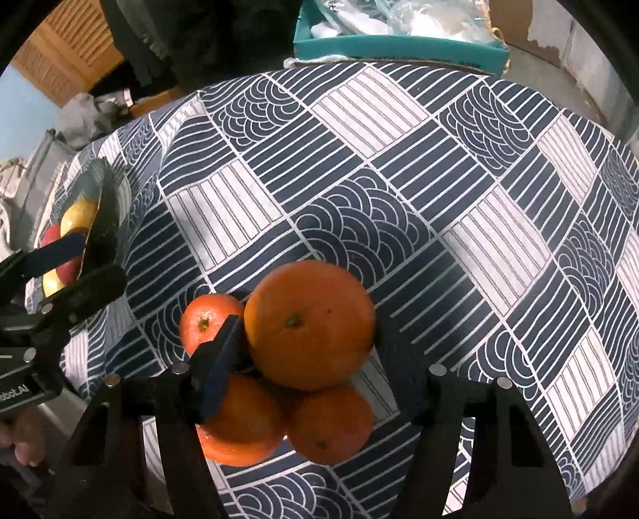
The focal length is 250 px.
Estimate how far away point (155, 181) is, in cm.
18.3
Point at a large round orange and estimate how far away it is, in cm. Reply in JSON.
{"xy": [309, 316], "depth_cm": 9.8}
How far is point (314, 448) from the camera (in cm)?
9.0
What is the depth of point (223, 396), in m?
0.080
